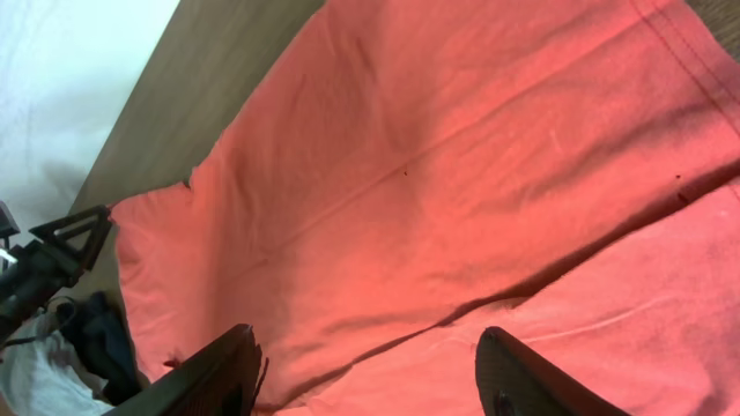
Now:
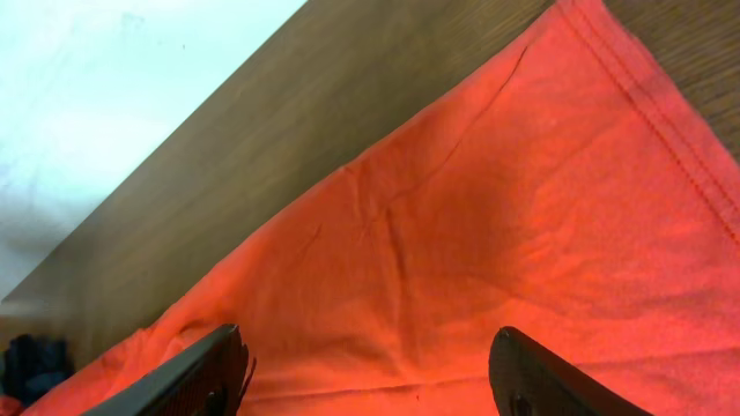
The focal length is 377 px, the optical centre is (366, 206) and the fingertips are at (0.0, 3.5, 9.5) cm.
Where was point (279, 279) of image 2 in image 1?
[278, 128]
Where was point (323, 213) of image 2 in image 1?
[304, 60]
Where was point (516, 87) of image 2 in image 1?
out of view
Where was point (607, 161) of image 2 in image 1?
out of view
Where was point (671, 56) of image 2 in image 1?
out of view
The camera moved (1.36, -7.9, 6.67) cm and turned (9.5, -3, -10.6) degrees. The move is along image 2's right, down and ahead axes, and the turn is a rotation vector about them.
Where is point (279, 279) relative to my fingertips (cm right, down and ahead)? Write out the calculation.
Match in image 1: (278, 128)
Lens distortion: small
Without the rotation = (278, 128) rotated by (-9.5, 3, 10.6) degrees = (310, 179)
Disparity in y = 179 - 279 = -100 px
Pixels from centre = 179 - 206 = -27 px
Depth = (focal length × move down - pixels from centre × move ahead) / disparity = (377 × (-7.9) - (-27) × 6.67) / (-100) = (-2978.3 - (-180.09)) / (-100) = -2798.21 / (-100) = 28.0 cm
Right of the camera = (x - centre x) × depth / focal length = (279 - 366) × 28.0 / 377 = -6.5 cm
Down from the camera = (y - centre y) × depth / focal length = (279 - 206) × 28.0 / 377 = 5.4 cm
Offset = (right, down, depth) - fingertips = (-6.5, 5.4, 28.0) - (0.0, 3.5, 9.5) = (-6.5, 1.9, 18.5) cm
Would the fingertips close on that exact spot? no
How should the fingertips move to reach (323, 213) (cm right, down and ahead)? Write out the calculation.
Match in image 1: (304, 60)
Lens distortion: small
Without the rotation = (304, 60) rotated by (-9.5, 3, 10.6) degrees = (347, 122)
Disparity in y = 122 - 213 = -91 px
Pixels from centre = 122 - 206 = -84 px
Depth = (focal length × move down - pixels from centre × move ahead) / disparity = (377 × (-7.9) - (-84) × 6.67) / (-91) = (-2978.3 - (-560.28)) / (-91) = -2418.02 / (-91) = 26.6 cm
Right of the camera = (x - centre x) × depth / focal length = (323 - 366) × 26.6 / 377 = -3.0 cm
Down from the camera = (y - centre y) × depth / focal length = (213 - 206) × 26.6 / 377 = 0.5 cm
Offset = (right, down, depth) - fingertips = (-3.0, 0.5, 26.6) - (0.0, 3.5, 9.5) = (-3.0, -3.0, 17.1) cm
Would the fingertips close on that exact spot? no
